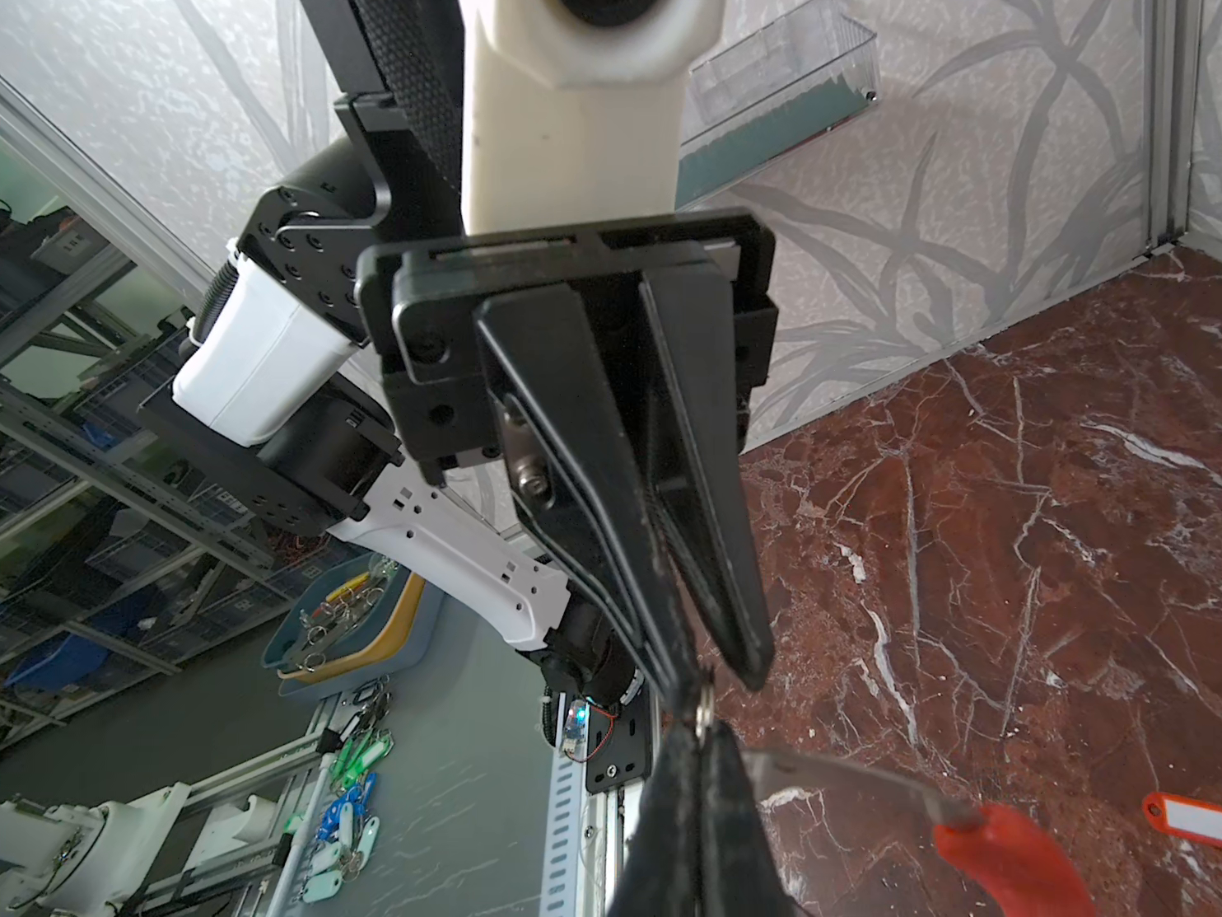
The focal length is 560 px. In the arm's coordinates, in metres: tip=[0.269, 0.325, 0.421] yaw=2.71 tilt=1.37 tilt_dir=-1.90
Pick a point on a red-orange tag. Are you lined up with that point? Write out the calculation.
Red-orange tag: at (1203, 822)
Spot straight below the gripper: below the image
Gap right in the image ≈ 0.157 m
Gap up in the image ≈ 0.073 m
Image right, in the arm's axes = (cos(yaw), sin(yaw)) = (cos(2.71), sin(2.71)) = (-0.908, 0.418)
Image up, in the arm's axes = (-sin(yaw), cos(yaw)) = (-0.418, -0.908)
Move = gap right · image right + gap up · image up = 0.157 · (-0.908, 0.418) + 0.073 · (-0.418, -0.908) = (-0.173, -0.001) m
Target = tip + move = (0.269, 0.325) + (-0.173, -0.001) = (0.096, 0.324) m
Length of the move = √((-0.173)² + (-0.001)²) = 0.173 m
Lined up (within 0.02 m)? 0.173 ≥ 0.02, so no
